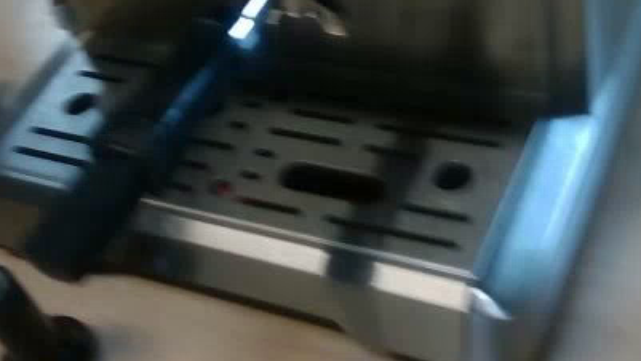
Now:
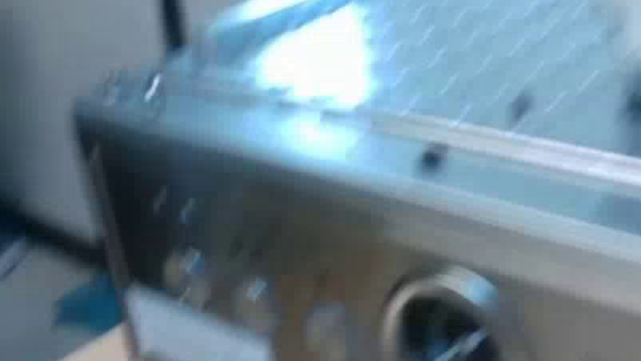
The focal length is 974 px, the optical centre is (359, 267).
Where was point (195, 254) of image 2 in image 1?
out of view
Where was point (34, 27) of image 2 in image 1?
out of view
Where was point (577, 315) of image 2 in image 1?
out of view
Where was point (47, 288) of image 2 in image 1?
out of view
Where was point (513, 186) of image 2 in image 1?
out of view
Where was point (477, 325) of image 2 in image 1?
out of view
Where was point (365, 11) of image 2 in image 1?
out of view
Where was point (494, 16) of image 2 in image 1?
out of view
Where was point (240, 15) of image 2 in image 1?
out of view
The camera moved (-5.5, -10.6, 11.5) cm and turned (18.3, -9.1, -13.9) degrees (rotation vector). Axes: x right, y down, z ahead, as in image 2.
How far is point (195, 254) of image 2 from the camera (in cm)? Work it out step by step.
In image 1: out of view, so can't triangulate
Estimated depth ~ 29.9 cm
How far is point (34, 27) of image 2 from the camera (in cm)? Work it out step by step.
In image 1: out of view, so can't triangulate
Estimated depth ~ 220.1 cm
